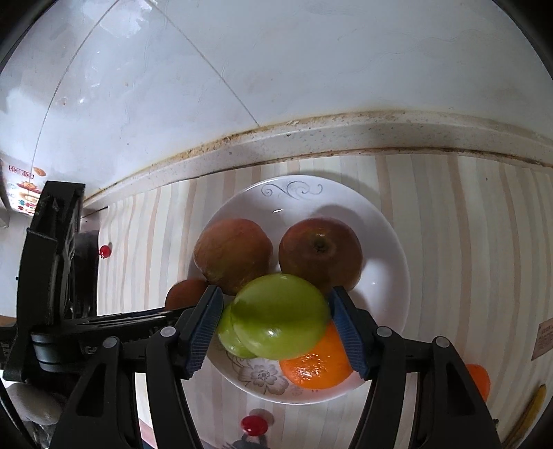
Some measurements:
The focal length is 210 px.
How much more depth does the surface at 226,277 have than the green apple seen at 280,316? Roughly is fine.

53mm.

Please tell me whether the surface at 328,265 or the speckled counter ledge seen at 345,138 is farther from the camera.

The speckled counter ledge seen at 345,138.

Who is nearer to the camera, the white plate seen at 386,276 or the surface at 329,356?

The surface at 329,356.

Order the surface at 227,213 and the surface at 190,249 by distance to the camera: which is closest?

The surface at 227,213.

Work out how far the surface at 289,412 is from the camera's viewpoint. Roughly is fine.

167mm.

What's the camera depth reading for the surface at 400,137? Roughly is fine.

159mm.

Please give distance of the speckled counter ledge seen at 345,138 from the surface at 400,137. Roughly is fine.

54mm.

